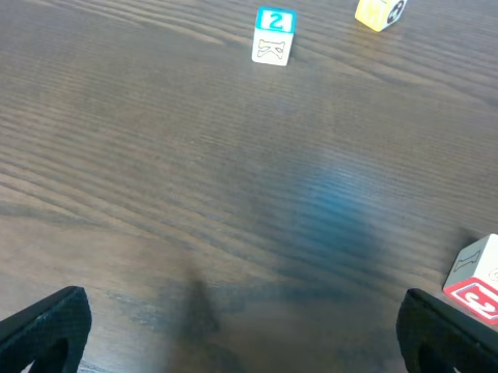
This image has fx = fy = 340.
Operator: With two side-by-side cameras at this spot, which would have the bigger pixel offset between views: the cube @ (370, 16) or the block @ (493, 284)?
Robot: the block
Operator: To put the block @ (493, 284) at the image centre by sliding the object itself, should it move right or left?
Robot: left
